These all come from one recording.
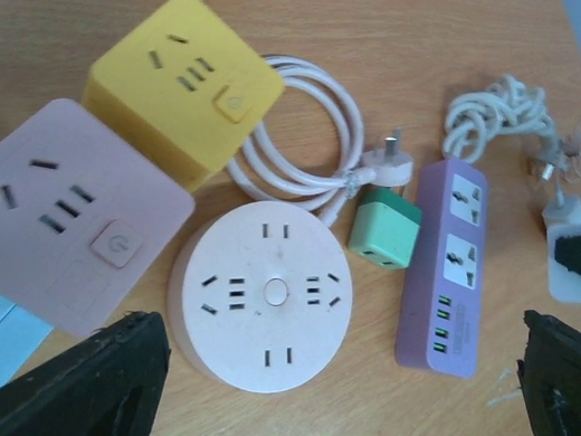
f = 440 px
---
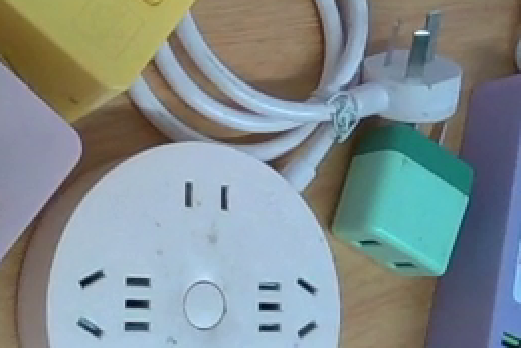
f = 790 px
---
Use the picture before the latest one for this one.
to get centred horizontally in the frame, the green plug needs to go left.
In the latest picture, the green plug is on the right.
